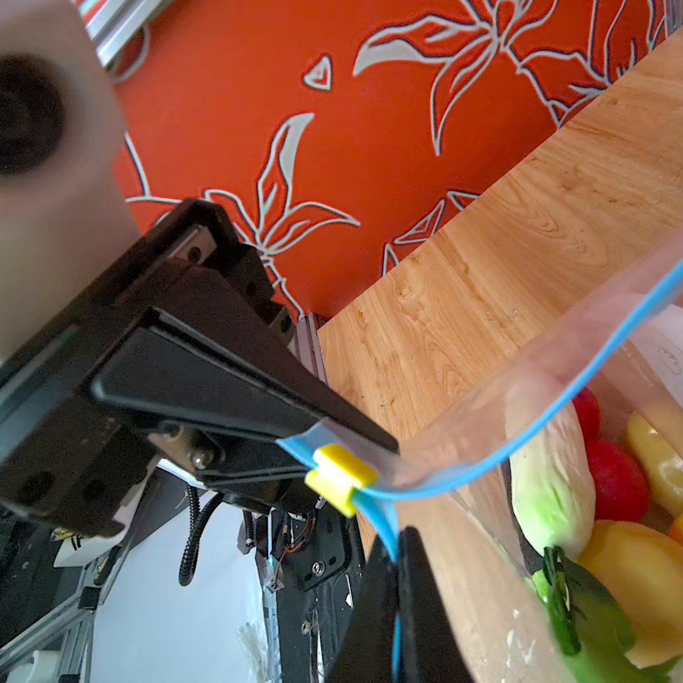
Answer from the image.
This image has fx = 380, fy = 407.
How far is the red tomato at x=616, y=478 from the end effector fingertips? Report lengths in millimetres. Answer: 222 millimeters
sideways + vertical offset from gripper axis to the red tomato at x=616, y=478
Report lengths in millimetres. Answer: 148 millimeters right / 111 millimeters down
